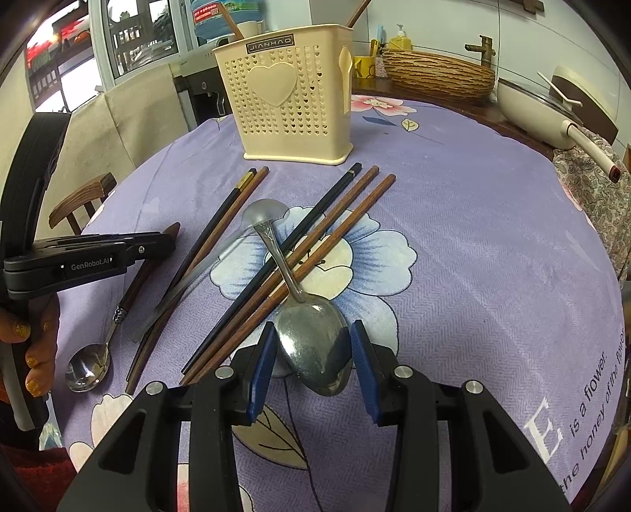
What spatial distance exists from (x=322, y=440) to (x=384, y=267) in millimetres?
108

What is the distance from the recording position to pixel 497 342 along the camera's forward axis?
0.105m

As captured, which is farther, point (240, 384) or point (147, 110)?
point (147, 110)

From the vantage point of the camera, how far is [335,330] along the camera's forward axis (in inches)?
4.54

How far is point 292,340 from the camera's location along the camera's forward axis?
4.36 inches

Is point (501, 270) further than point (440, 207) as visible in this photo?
No

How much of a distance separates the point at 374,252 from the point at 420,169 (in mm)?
135

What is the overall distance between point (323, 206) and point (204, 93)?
91.2 centimetres

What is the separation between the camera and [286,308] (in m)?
0.125

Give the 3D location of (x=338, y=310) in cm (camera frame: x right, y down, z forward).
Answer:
(1.4, 2.6, 13.7)

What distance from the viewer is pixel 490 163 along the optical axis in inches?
9.15

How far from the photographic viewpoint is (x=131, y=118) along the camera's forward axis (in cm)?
61.0

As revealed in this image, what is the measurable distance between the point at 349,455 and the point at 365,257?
120 mm

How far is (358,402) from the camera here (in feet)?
0.335

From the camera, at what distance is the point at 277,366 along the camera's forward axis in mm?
117

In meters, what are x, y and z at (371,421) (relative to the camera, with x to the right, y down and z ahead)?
(0.026, 0.074, 0.095)

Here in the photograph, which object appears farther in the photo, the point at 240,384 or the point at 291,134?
the point at 291,134

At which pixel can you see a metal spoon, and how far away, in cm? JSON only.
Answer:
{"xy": [311, 347], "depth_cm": 10.8}
